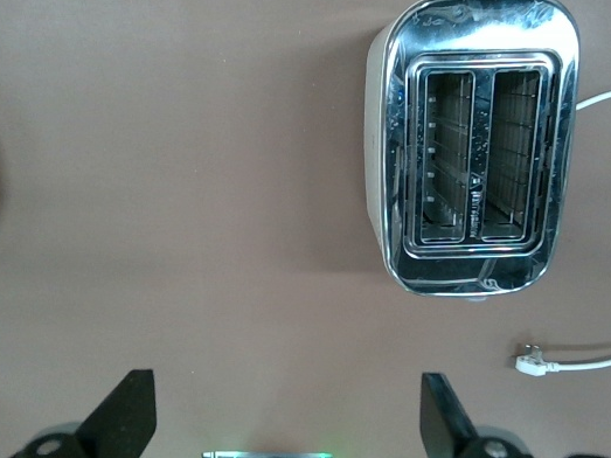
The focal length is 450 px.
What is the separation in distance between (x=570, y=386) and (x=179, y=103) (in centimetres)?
65.5

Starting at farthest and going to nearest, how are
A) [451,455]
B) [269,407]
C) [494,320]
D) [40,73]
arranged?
[269,407], [494,320], [40,73], [451,455]

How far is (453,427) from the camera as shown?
11.4cm

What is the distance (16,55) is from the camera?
515 millimetres

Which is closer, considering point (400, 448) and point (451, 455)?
point (451, 455)

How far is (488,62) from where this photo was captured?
0.331 metres

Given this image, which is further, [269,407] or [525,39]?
[269,407]

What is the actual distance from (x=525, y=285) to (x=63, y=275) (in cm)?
55.2

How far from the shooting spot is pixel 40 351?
64.1 centimetres

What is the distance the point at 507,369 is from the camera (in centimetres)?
63.1

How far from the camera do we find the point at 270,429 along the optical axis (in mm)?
675

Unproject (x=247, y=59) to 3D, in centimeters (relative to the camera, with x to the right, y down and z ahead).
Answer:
(-6.6, -19.3, 50.9)

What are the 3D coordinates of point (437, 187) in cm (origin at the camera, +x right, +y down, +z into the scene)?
(12.8, -4.0, 43.1)

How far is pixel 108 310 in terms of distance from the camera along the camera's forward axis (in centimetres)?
61.7

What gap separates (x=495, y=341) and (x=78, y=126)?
604 mm

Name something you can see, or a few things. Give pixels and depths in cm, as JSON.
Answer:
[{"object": "plug", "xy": [535, 365], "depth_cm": 60.7}, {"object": "toaster", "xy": [477, 146], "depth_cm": 35.2}]

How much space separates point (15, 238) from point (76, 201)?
0.099m

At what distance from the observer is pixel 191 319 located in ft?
2.030
